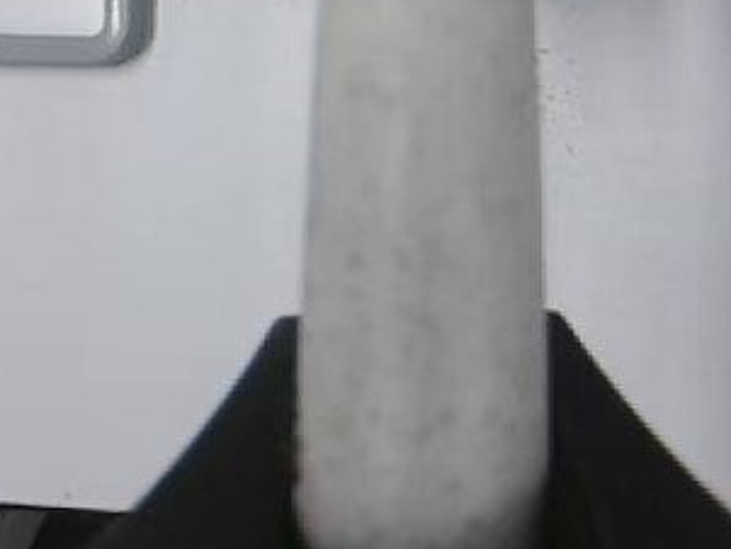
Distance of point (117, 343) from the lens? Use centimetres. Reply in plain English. Point (117, 343) is at a depth of 34.1 centimetres.
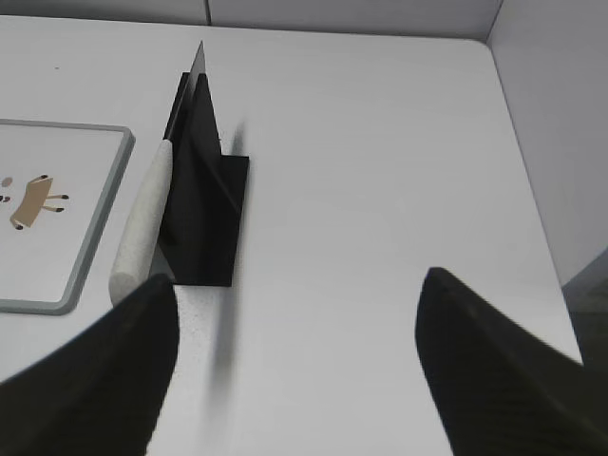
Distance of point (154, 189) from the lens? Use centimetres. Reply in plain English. Point (154, 189) is at a depth of 31.4 centimetres.
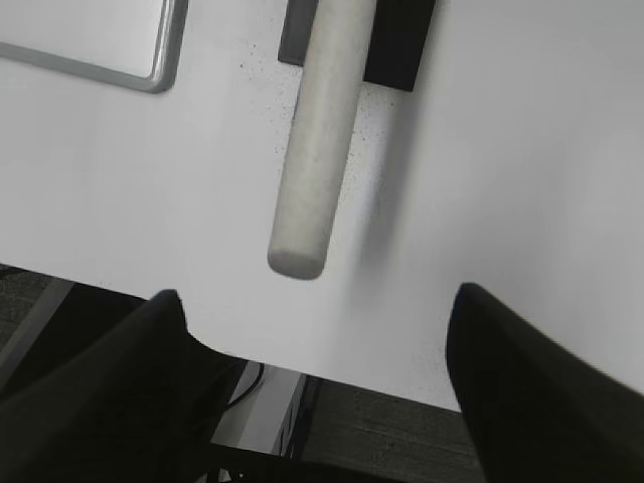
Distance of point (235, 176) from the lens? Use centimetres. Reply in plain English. Point (235, 176) is at a depth of 29.3 centimetres.
